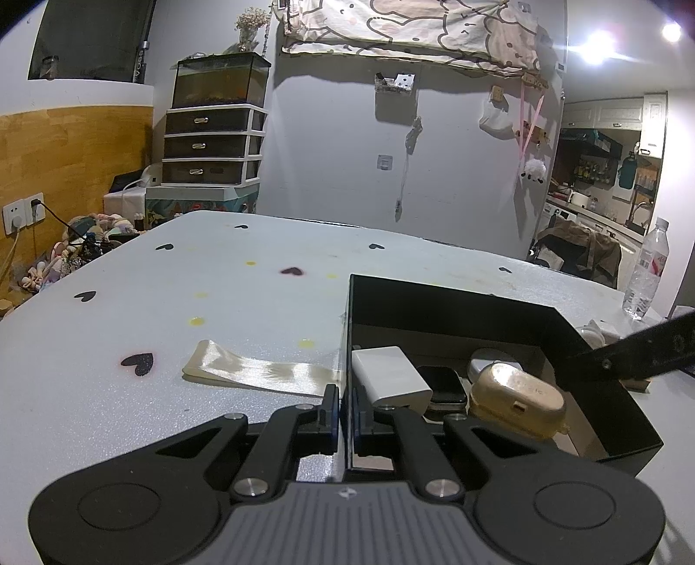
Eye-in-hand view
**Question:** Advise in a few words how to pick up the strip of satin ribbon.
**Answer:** Pinch one end and lift gently.

**Question:** What depth would a depth sensor at the camera report for the surface at (242, 347), in metres? Answer in JSON.
**Answer:** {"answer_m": 0.257}

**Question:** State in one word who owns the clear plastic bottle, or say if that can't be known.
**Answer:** Unknown

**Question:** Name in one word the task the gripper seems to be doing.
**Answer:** Packing

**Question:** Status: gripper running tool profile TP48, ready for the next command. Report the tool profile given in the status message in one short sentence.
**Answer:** The tool profile is TP48.

**Question:** Which is farther away in this picture, the black open box located at (456, 300) or the surface at (476, 234)? Answer in JSON.
**Answer:** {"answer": "surface at (476, 234)"}

